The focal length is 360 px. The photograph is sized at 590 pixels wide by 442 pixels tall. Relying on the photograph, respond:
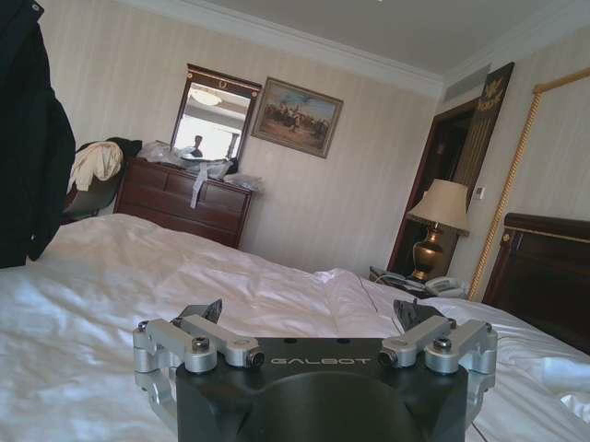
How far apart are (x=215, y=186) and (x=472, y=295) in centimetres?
222.4

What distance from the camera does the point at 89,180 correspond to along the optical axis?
2.912 m

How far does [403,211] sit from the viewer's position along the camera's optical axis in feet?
12.653

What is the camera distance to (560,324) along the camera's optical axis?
1559 mm

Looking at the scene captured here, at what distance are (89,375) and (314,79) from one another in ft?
11.801

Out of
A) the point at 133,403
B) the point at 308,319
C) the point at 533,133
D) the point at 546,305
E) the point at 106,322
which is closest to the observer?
the point at 133,403

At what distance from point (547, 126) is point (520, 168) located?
269 millimetres

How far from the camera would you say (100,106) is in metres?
3.619

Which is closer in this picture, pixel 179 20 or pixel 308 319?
pixel 308 319

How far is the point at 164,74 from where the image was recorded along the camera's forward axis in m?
3.614

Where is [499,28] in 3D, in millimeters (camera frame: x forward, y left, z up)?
(2615, -1525, 1436)

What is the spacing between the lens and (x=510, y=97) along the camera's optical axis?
2.490 m

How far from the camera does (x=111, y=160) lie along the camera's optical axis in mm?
2956

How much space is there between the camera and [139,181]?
3221 mm

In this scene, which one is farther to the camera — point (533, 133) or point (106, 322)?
point (533, 133)

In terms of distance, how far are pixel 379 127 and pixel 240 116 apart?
144.1 cm

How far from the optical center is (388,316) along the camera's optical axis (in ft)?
4.093

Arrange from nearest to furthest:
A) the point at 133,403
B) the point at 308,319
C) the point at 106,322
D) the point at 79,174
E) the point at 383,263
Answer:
the point at 133,403 → the point at 106,322 → the point at 308,319 → the point at 79,174 → the point at 383,263

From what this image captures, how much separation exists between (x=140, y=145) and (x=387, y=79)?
2.541m

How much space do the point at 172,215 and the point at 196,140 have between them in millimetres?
859

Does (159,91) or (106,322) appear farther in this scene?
(159,91)

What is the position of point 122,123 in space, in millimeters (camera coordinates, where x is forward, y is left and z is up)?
(3645, 1716, 1017)

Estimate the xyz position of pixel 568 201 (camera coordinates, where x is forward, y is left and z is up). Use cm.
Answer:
(175.9, -136.6, 11.1)
